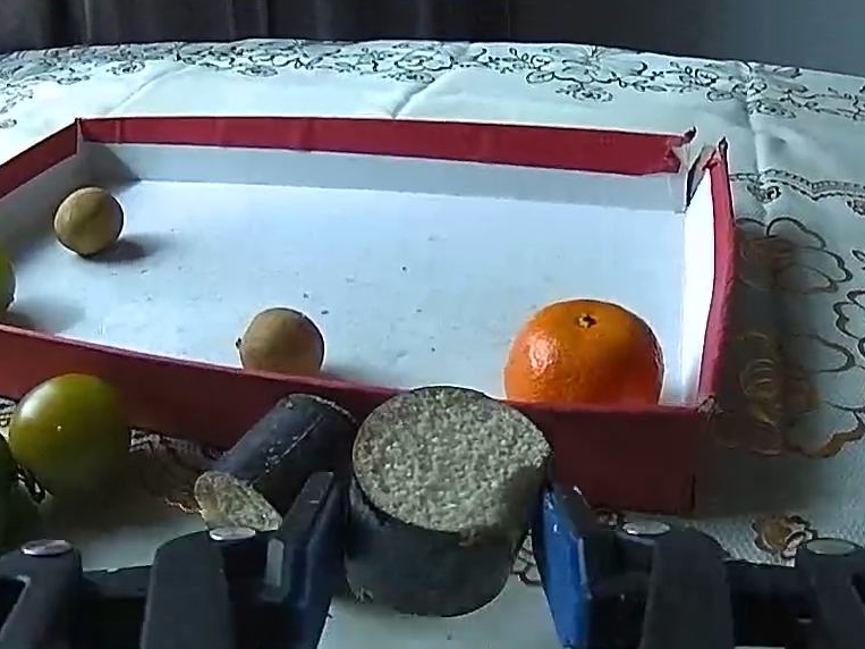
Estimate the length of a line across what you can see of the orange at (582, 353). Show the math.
Real span ≈ 4.2 cm
Opposite edges: (508, 353), (662, 353)
Span in pixels = 662 - 508 = 154 px
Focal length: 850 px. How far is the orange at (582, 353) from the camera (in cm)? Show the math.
Depth = focal length * real span / span in pixels = 850 * 4.2 / 154 = 23.2 cm
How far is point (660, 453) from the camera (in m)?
0.202
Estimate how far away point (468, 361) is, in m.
0.277
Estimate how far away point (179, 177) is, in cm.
41.4
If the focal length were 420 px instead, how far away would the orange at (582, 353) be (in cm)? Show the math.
Depth = focal length * real span / span in pixels = 420 * 4.2 / 154 = 11.5 cm
